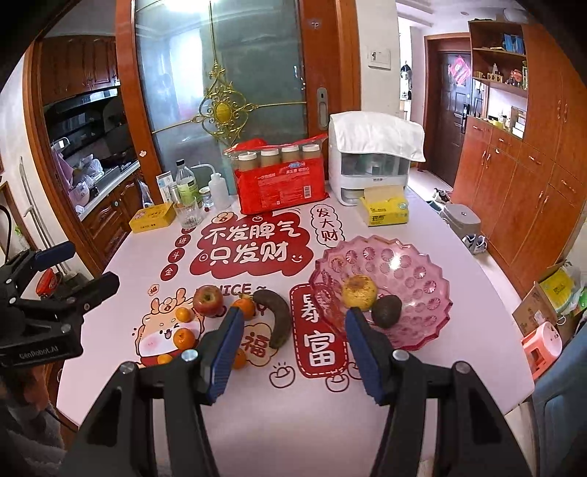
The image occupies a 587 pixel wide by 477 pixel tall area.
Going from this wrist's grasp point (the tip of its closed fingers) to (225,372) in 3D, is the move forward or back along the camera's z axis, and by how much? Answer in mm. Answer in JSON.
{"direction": "back", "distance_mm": 49}

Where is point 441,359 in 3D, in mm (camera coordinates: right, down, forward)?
(272, 196, 314)

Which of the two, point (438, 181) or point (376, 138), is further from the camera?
point (438, 181)

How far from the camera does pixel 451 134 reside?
2.082m

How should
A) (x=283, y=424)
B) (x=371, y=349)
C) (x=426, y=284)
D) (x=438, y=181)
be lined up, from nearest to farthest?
1. (x=371, y=349)
2. (x=283, y=424)
3. (x=426, y=284)
4. (x=438, y=181)

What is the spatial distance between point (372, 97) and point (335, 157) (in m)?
0.300

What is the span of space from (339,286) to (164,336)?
1.252 feet

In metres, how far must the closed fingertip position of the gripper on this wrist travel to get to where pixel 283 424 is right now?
0.266

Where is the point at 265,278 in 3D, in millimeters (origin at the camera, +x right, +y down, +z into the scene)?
(-65, 59, 499)

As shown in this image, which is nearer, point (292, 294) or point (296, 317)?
point (296, 317)

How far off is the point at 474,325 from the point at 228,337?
50.2 centimetres

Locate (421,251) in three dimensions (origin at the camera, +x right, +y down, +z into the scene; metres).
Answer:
(0.337, -0.004, 0.526)

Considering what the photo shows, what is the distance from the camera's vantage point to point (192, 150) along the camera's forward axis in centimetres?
72.8

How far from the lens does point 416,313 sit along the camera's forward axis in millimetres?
374

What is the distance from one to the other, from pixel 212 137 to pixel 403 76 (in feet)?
10.085

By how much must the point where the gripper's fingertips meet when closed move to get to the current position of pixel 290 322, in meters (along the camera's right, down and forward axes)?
(-0.008, 0.089, 0.260)

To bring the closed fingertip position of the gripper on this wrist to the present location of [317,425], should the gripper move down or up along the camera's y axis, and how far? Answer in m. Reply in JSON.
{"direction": "down", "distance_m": 0.224}

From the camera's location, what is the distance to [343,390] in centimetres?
30.5

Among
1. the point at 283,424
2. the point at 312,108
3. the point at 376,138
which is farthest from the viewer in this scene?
the point at 312,108

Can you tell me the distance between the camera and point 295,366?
345 mm

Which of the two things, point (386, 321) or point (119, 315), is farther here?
point (119, 315)

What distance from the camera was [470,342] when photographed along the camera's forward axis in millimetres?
321

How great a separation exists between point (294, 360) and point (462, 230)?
138.0cm

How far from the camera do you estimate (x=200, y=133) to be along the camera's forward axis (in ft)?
2.262

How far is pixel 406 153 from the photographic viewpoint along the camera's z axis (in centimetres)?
55.6

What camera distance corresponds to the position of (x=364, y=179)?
618 millimetres

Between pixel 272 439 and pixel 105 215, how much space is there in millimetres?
1740
